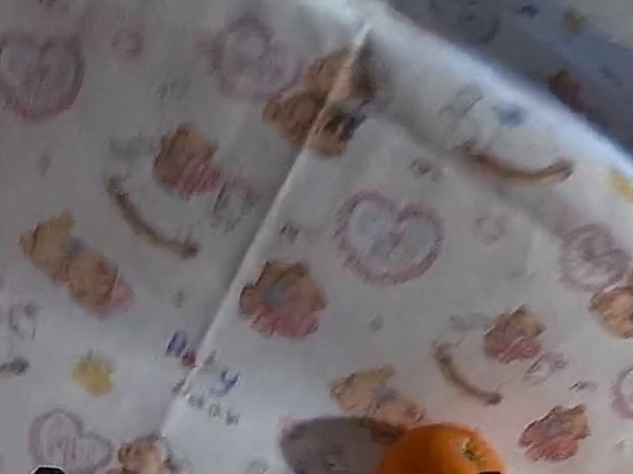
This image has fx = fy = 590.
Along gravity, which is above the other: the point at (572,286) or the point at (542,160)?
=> It's the point at (542,160).
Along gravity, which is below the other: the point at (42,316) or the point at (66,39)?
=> The point at (42,316) is lower.
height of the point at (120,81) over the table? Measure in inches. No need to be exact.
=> Its height is 4 in.
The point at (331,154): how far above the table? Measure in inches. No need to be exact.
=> It's 4 in up.
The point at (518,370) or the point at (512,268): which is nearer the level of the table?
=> It's the point at (518,370).
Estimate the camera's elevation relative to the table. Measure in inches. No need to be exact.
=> The camera is at 6 in.
